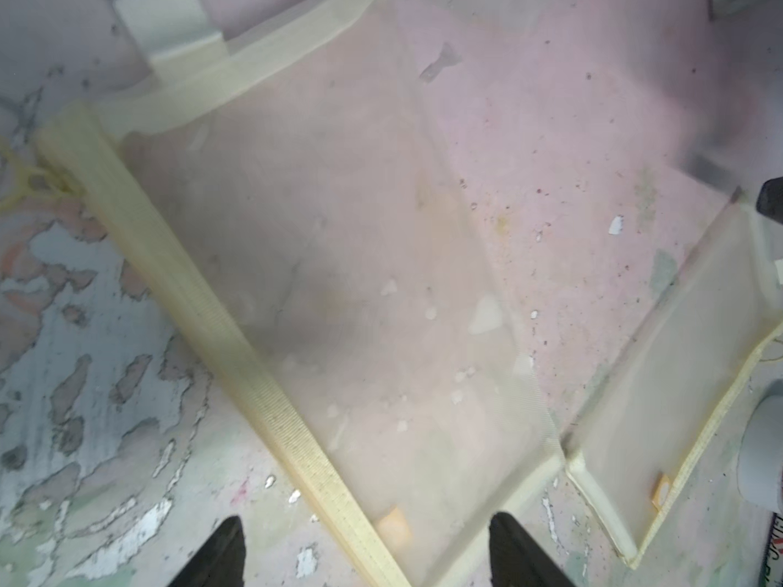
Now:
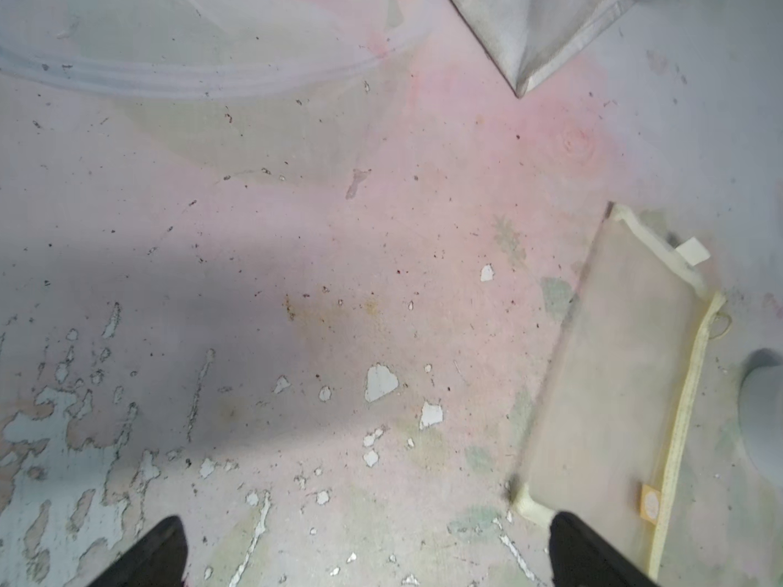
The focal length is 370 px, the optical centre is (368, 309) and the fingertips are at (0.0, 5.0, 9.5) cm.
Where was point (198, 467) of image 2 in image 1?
[280, 360]
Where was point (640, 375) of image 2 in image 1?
[696, 377]
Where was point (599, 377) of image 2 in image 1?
[667, 368]
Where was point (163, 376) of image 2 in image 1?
[257, 232]
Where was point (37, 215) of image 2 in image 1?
out of view
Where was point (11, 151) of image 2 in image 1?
out of view
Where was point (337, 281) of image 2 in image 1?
[477, 178]
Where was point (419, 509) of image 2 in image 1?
[486, 459]
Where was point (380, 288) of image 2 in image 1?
[516, 204]
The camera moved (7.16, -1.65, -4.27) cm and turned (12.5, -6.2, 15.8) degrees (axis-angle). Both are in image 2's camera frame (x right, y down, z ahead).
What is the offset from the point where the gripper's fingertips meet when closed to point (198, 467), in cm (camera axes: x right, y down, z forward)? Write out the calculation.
Match in image 1: (280, 360)
Lens distortion: small
Without the rotation = (280, 360) rotated by (-12.5, 6.2, -15.8) degrees = (346, 462)
Shift in x = 346 - 198 = 148 px
Pixels from centre = 346 - 368 = -22 px
Depth = (focal length * move right - pixels from centre * move ahead) / shift = (370 * 7.16 - (-22) * (-4.27)) / 148 = (2649.2 - 93.94) / 148 = 2555.26 / 148 = 17.3 cm
Right of the camera: about -7.9 cm
Down from the camera: about 6.9 cm
From the fingertips = (right, down, depth) - fingertips = (-7.9, 6.9, 17.3) - (0.0, 5.0, 9.5) = (-7.9, 1.9, 7.8) cm
Would closing now pinch that exact spot? no
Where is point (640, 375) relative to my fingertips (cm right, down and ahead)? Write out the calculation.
Match in image 1: (696, 377)
Lens distortion: small
Without the rotation = (696, 377) rotated by (-12.5, 6.2, -15.8) degrees = (811, 361)
Shift in x = 811 - 640 = 171 px
Pixels from centre = 811 - 368 = 443 px
Depth = (focal length * move right - pixels from centre * move ahead) / shift = (370 * 7.16 - 443 * (-4.27)) / 171 = (2649.2 - (-1891.61)) / 171 = 4540.81 / 171 = 26.6 cm
Right of the camera: about 19.6 cm
Down from the camera: about 4.4 cm
From the fingertips = (right, down, depth) - fingertips = (19.6, 4.4, 26.6) - (0.0, 5.0, 9.5) = (19.6, -0.6, 17.1) cm
Would closing now pinch that exact spot? no
